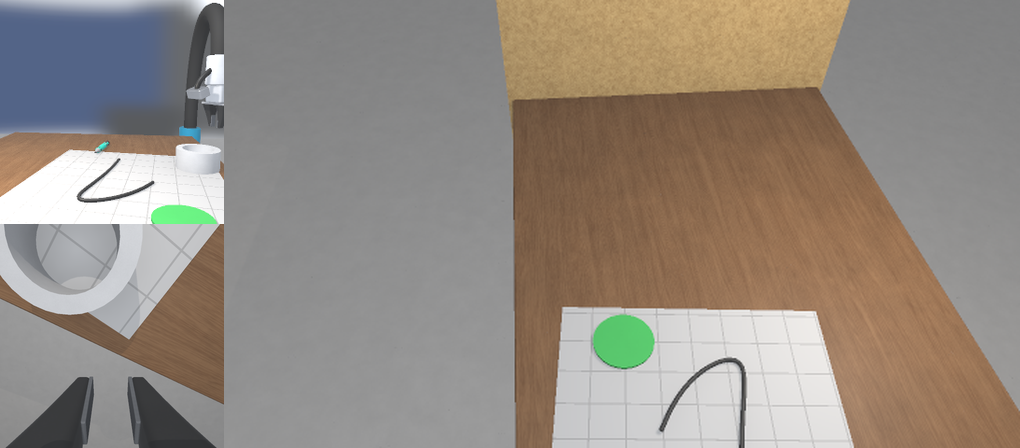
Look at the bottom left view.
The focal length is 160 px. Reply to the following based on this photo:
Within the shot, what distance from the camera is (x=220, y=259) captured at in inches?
6.21

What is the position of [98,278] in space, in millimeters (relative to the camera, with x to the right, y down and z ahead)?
(-14, -58, 161)

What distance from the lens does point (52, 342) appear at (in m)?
1.05

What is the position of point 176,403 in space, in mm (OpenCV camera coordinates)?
(493, 520, 1234)

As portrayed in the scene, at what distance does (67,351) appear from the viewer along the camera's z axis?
1.07 meters

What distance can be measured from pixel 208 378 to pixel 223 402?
47 millimetres

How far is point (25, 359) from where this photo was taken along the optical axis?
1.09m

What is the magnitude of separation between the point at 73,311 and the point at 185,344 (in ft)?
0.45

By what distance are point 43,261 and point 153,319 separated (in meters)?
0.13

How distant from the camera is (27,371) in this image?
111.8 centimetres

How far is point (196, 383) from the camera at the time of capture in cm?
20.8

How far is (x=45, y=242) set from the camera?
0.491 ft

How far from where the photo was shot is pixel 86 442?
6.9cm

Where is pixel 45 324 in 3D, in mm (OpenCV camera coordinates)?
(-417, -69, 1004)

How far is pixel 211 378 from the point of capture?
0.21 meters
